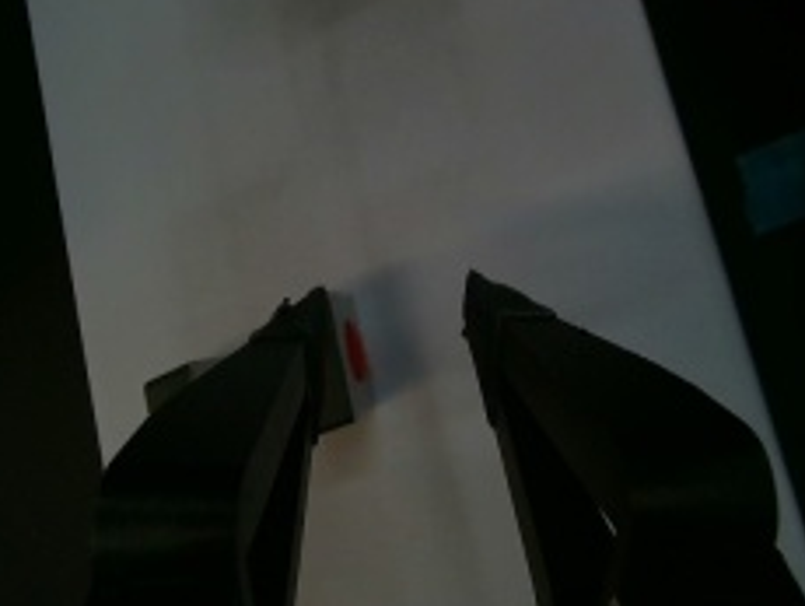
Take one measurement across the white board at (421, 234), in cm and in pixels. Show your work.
Actual size ≈ 26.3 cm
Edge pixels: (85, 339), (683, 154)
Size in pixels = sqrt((683 - 85)^2 + (339 - 154)^2) = 626 px
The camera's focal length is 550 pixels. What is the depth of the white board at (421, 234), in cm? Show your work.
Distance = focal length * actual size / size in pixels = 550 * 26.3 / 626 = 23.1 cm
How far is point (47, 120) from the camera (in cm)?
27.1
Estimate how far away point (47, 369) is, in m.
0.26
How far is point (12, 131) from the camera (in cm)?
27.6
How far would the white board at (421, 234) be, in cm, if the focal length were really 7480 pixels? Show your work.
Distance = focal length * actual size / size in pixels = 7480 * 26.3 / 626 = 314.3 cm
